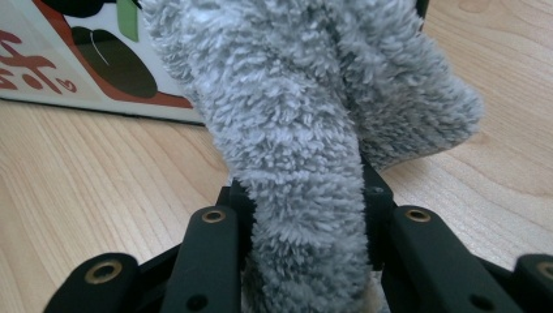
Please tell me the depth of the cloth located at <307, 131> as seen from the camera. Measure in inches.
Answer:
~2.8in
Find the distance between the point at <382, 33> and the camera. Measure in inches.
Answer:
~2.7in
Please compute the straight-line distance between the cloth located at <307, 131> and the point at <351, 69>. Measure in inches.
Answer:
~0.8in
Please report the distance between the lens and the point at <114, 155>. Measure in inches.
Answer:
~7.0in
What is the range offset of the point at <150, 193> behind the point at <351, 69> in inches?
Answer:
~3.5in
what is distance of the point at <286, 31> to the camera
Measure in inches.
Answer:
~2.7in
